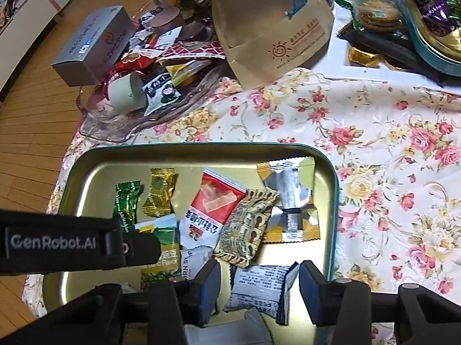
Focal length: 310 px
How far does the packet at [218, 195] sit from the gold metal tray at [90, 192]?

17.7 cm

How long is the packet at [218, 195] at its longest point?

7.1 cm

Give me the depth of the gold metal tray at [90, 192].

33.2 cm

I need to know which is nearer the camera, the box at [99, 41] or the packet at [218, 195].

The packet

